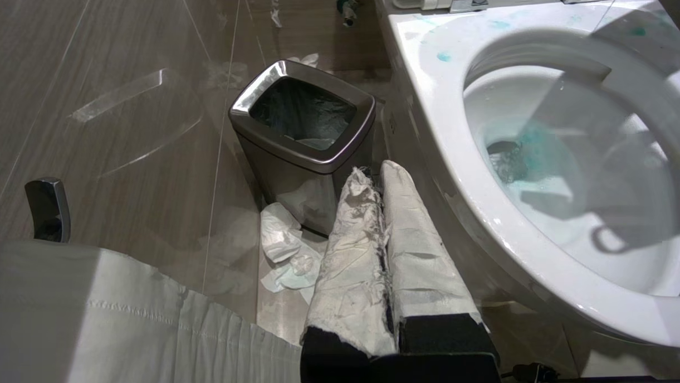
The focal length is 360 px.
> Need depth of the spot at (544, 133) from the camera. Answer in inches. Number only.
24.8
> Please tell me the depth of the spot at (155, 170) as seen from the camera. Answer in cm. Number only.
41.5
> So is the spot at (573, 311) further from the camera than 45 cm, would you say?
no
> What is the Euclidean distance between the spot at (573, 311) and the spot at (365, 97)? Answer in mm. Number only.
451
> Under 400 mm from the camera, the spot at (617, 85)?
no
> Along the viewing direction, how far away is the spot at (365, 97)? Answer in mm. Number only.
649
